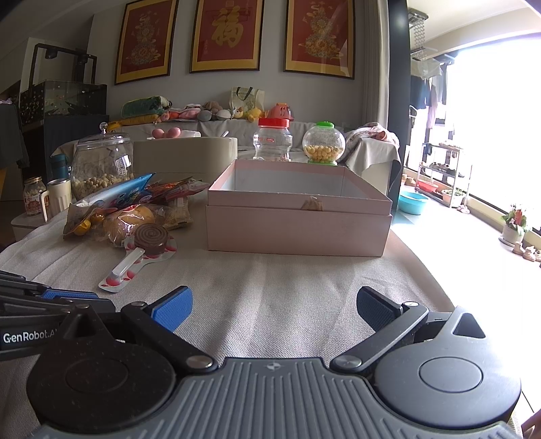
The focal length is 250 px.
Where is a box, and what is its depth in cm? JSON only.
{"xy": [298, 213], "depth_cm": 26.7}
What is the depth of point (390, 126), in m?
1.82
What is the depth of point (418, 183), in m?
3.33
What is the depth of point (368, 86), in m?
1.88
